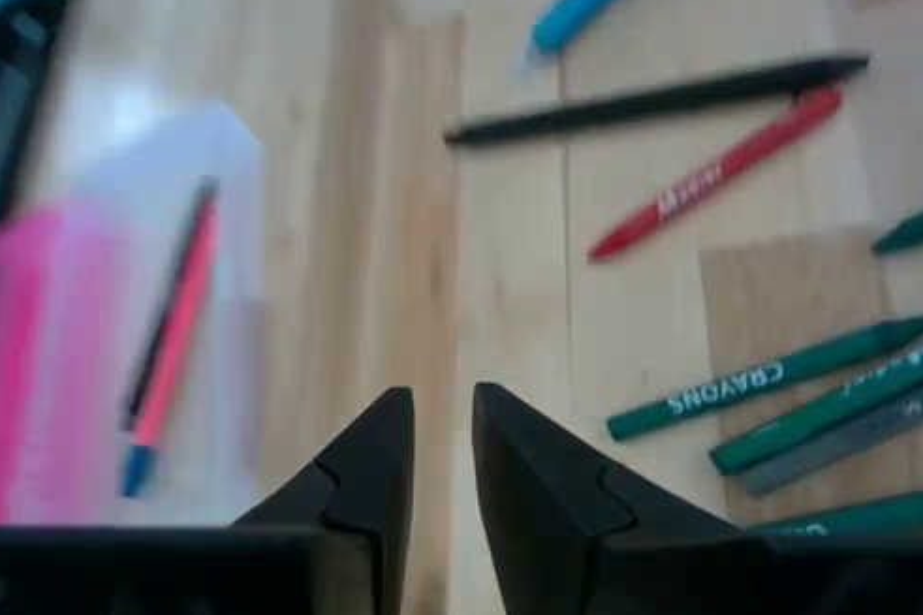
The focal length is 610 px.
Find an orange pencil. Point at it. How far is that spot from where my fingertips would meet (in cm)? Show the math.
Where the fingertips would meet: pixel (445, 416), depth ≈ 11.0 cm
Orange pencil: pixel (200, 266), depth ≈ 32.6 cm
Ahead = object depth - fingertip depth = 32.6 - 11.0 = 21.6 cm
Right of the fingertips ≈ -11.1 cm
Down from the fingertips ≈ -4.2 cm
Total distance = √(ahead² + right² + down²) = √(21.6² + (-11.1)² + (-4.2)²) = 24.6 cm
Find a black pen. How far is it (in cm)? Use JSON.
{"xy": [792, 78], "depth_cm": 19.3}
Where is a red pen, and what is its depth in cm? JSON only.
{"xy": [818, 106], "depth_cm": 18.8}
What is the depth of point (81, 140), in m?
0.466
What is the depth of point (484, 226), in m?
0.244
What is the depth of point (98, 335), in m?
0.350
